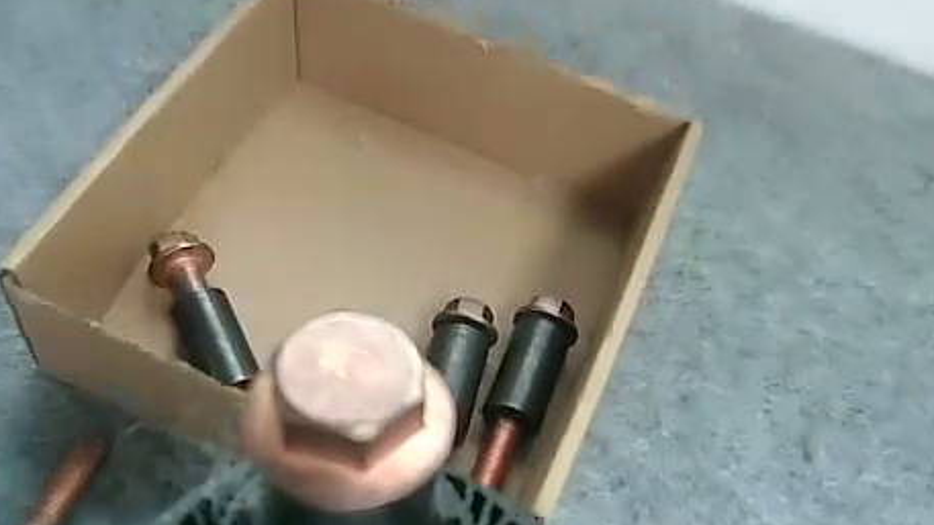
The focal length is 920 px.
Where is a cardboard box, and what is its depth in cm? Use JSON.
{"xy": [372, 160], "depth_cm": 33.6}
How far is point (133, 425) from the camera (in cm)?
26.9
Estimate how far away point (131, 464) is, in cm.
26.2
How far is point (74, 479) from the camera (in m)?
0.252
